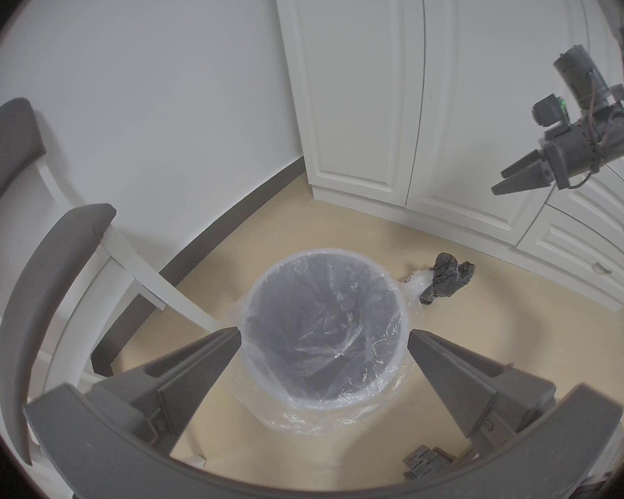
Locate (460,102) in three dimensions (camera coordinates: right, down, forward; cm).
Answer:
(33.4, -33.2, 27.2)

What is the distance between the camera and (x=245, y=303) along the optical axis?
0.848 ft

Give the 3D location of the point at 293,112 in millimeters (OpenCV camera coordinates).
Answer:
(-100, -670, 784)

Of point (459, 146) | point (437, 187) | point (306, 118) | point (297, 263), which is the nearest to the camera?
point (297, 263)

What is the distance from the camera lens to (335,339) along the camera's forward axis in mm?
317

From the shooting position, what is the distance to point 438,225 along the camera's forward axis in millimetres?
556

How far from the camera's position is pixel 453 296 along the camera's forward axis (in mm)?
441

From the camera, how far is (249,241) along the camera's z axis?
2.337ft

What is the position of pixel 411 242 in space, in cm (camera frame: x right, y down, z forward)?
(34.3, -2.3, 59.5)

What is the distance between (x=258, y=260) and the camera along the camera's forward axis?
25.34 inches

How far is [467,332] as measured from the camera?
36.9 cm

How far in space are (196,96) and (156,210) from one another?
381 mm

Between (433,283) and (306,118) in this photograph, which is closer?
(433,283)

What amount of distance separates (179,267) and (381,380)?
2.334 ft

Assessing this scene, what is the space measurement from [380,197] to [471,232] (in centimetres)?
33.4

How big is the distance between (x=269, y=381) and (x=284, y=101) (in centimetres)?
99.0

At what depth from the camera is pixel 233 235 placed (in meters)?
0.751

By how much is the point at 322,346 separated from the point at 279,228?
0.519m

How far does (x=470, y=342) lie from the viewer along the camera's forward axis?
35.1cm

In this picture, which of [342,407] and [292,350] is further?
[292,350]

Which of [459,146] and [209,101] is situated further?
[209,101]

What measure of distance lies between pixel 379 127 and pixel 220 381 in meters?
0.792

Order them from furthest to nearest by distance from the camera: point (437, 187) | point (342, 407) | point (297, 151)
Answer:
point (297, 151), point (437, 187), point (342, 407)
